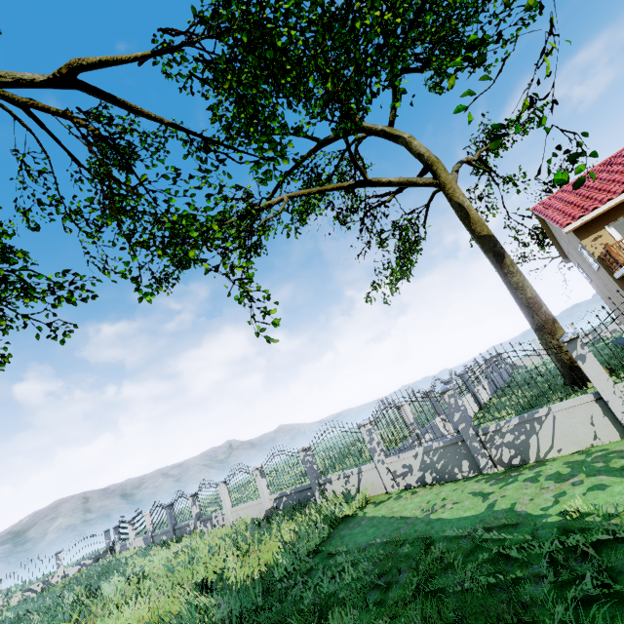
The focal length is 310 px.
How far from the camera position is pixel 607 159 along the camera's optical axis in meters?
18.0

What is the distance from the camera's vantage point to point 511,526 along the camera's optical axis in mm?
5215

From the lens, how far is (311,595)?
549 cm

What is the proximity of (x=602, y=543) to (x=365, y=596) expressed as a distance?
11.4ft

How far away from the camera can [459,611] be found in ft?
12.6

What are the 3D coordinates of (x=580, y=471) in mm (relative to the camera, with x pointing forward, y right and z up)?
(6008, 5172, -3070)

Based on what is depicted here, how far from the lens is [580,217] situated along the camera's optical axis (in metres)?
14.9

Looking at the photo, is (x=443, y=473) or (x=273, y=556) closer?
(x=273, y=556)

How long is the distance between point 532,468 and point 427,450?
111 inches

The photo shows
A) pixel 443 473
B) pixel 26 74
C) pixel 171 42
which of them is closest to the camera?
pixel 26 74

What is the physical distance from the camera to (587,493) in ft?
16.9

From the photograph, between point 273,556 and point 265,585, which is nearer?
point 265,585

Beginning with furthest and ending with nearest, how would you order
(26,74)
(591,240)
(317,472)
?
(591,240) → (317,472) → (26,74)

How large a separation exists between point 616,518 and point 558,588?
1581mm

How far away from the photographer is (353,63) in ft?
21.5

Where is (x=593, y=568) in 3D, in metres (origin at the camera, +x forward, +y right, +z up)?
(3.62, 3.27, -2.98)

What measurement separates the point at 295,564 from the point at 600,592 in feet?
21.0

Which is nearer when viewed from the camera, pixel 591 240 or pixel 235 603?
pixel 235 603

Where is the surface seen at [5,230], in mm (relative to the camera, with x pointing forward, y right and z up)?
(13094, -12869, 3417)

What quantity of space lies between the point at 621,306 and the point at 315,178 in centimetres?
1986

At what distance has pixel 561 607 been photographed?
3186 millimetres

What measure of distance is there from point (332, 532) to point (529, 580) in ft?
19.6

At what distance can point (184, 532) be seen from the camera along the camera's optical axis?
1781 cm
